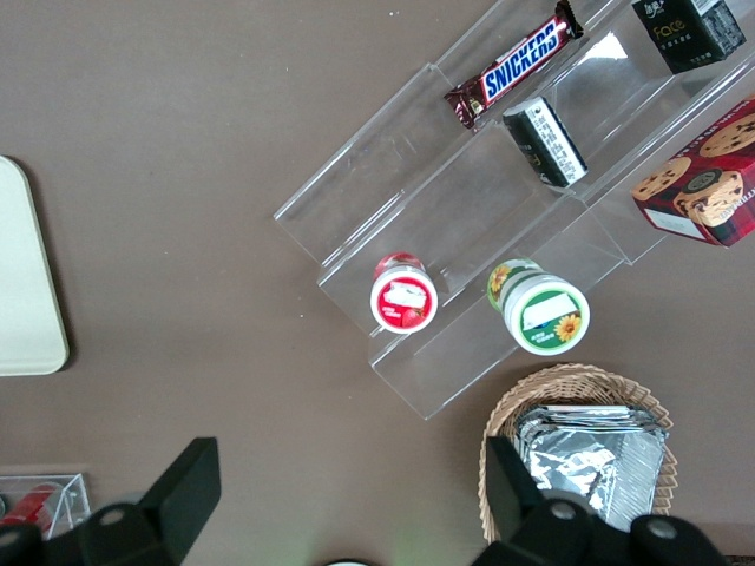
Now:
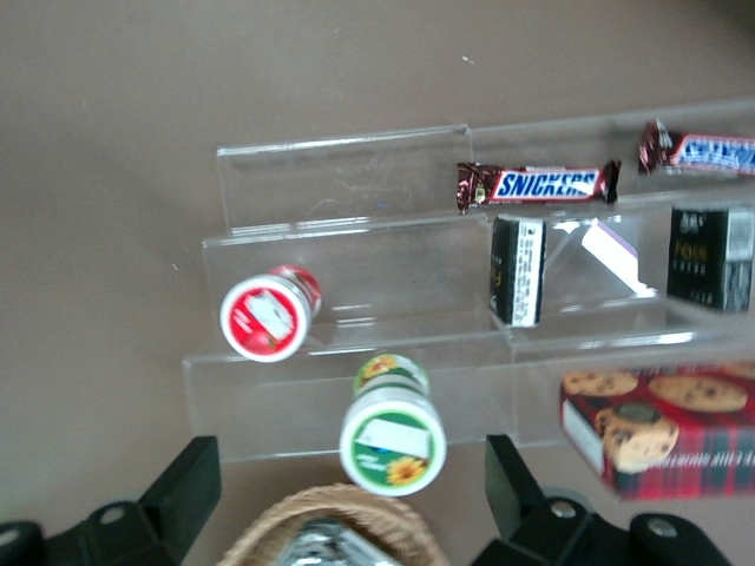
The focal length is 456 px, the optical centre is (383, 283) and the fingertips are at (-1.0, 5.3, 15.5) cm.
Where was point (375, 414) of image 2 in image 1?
[523, 306]
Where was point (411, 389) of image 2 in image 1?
[533, 276]
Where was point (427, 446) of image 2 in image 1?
[571, 301]
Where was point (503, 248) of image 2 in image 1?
[525, 137]
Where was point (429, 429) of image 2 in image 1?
[565, 290]
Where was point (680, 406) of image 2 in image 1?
[732, 152]
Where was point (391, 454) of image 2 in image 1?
[552, 323]
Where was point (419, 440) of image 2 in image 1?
[563, 301]
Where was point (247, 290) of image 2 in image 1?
[380, 291]
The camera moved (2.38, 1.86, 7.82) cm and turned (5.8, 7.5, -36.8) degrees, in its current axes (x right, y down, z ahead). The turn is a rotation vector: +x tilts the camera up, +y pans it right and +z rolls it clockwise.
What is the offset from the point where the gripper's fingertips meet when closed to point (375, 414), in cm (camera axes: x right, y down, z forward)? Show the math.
Same point in image 1: (523, 306)
Lens distortion: small
Corrected for the turn = (523, 306) rotated by (-5.8, -7.5, 36.8) degrees = (411, 409)
Shift in x = 411 - 375 = 36 px
Pixels from centre = 411 - 383 = 28 px
Depth = (focal length × move right - pixels from centre × move ahead) / shift = (456 × 2.38 - 28 × 7.82) / 36 = (1085.28 - 218.96) / 36 = 866.32 / 36 = 24.1 cm
Right of the camera = (x - centre x) × depth / focal length = (375 - 383) × 24.1 / 456 = -0.4 cm
Down from the camera = (y - centre y) × depth / focal length = (414 - 283) × 24.1 / 456 = 6.9 cm
From the fingertips = (right, down, depth) - fingertips = (-0.4, 6.9, 24.1) - (-1.0, 5.3, 15.5) = (0.6, 1.6, 8.6) cm
Is that point where the fingertips would close? no
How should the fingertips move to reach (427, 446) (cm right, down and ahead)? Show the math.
Same point in image 1: (571, 301)
Lens distortion: small
Corrected for the turn = (571, 301) rotated by (-5.8, -7.5, 36.8) degrees = (450, 432)
Shift in x = 450 - 427 = 23 px
Pixels from centre = 450 - 383 = 67 px
Depth = (focal length × move right - pixels from centre × move ahead) / shift = (456 × 2.38 - 67 × 7.82) / 23 = (1085.28 - 523.94) / 23 = 561.34 / 23 = 24.4 cm
Right of the camera = (x - centre x) × depth / focal length = (427 - 383) × 24.4 / 456 = 2.4 cm
Down from the camera = (y - centre y) × depth / focal length = (446 - 283) × 24.4 / 456 = 8.7 cm
From the fingertips = (right, down, depth) - fingertips = (2.4, 8.7, 24.4) - (-1.0, 5.3, 15.5) = (3.4, 3.4, 8.9) cm
Is that point where the fingertips would close? no
